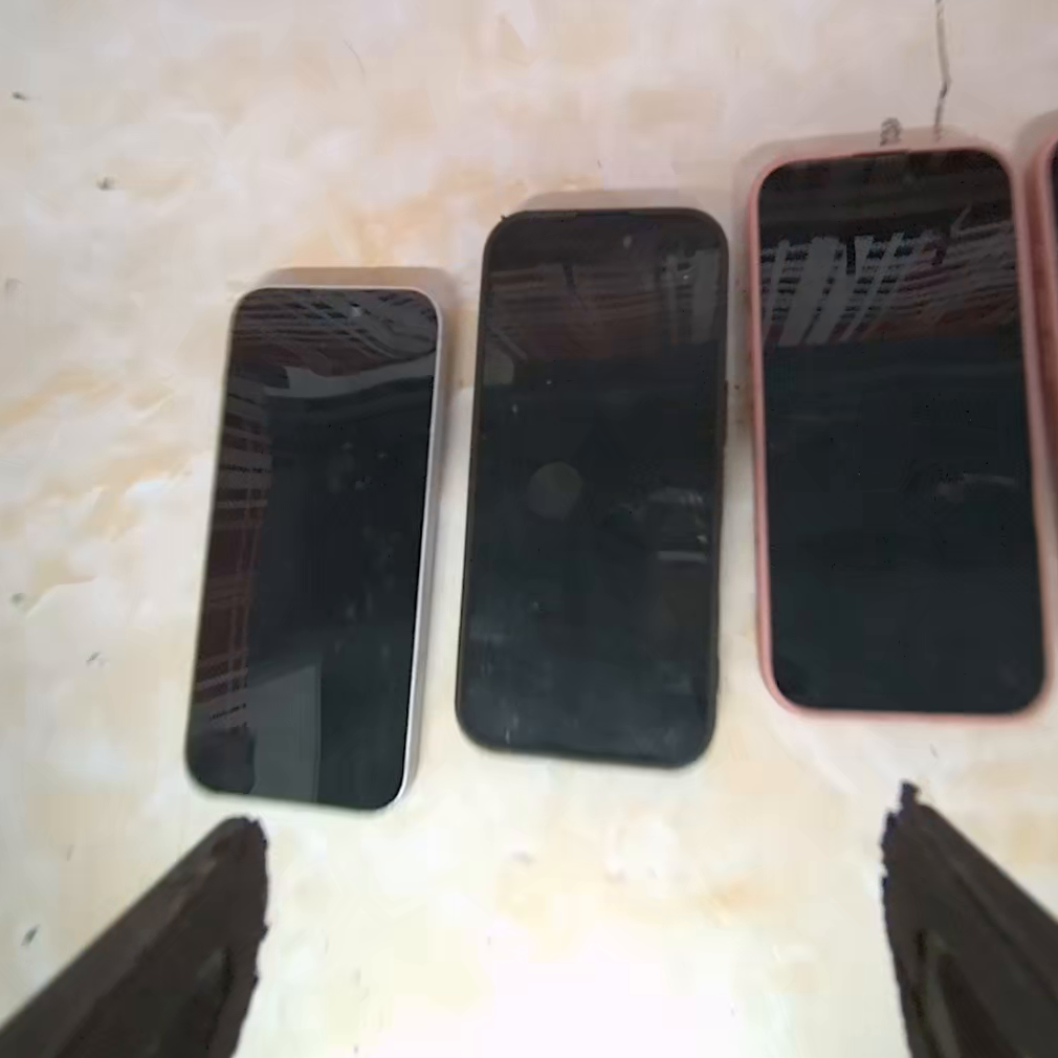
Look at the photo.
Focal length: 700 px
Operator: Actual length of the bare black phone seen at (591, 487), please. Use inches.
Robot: 6.0 in
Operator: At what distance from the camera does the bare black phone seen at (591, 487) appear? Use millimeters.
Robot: 206 mm
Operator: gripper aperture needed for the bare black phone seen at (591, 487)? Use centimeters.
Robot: 7.4 cm
